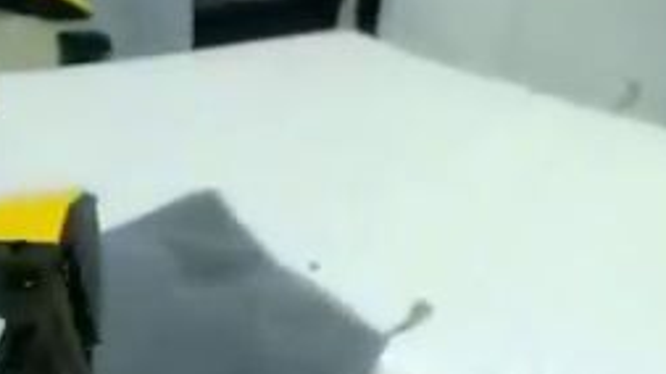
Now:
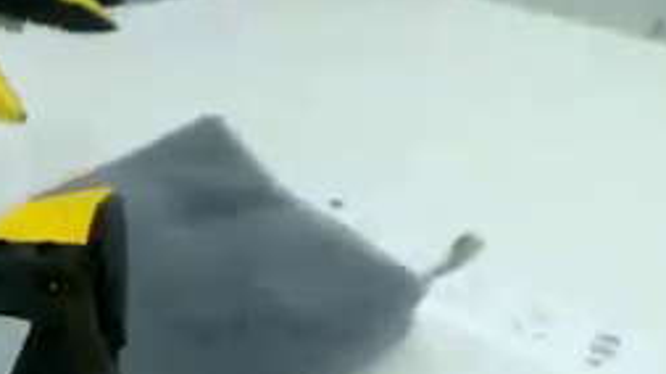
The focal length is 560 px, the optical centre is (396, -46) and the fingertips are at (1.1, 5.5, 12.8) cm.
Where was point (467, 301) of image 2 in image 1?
[423, 357]
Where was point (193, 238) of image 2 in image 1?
[198, 297]
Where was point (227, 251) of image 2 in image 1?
[226, 308]
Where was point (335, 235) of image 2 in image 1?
[312, 294]
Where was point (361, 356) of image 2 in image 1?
out of view
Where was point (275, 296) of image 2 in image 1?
[262, 342]
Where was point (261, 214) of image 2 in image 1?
[252, 276]
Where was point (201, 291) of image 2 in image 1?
[202, 336]
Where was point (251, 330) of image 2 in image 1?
[243, 367]
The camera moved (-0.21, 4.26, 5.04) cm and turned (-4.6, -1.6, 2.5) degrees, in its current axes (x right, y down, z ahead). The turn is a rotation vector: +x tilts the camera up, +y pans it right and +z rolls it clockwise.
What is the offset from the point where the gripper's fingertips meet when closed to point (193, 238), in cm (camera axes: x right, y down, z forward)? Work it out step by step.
Match in image 1: (198, 297)
Lens distortion: too large to triangulate
Estimated depth ≈ 24.5 cm
Right of the camera ≈ -10.4 cm
Down from the camera ≈ 14.5 cm
From the fingertips = (right, down, depth) − fingertips = (-10.4, 14.5, 24.5) − (1.1, 5.5, 12.8) = (-11.5, 9.0, 11.7) cm
Between the fingers? no
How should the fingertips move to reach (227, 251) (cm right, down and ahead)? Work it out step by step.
Match in image 1: (226, 308)
Lens distortion: too large to triangulate
Estimated depth ≈ 23.7 cm
Right of the camera ≈ -8.3 cm
Down from the camera ≈ 14.5 cm
From the fingertips = (right, down, depth) − fingertips = (-8.3, 14.5, 23.7) − (1.1, 5.5, 12.8) = (-9.4, 9.0, 10.9) cm
Between the fingers? no
